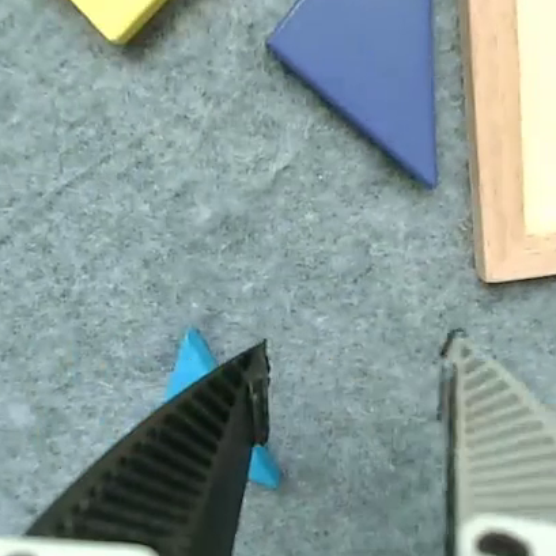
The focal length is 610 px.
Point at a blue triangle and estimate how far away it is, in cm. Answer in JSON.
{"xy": [356, 36], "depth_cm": 13.1}
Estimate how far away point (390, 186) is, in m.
0.14
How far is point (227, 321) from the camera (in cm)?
15.5
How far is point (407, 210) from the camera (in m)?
0.14
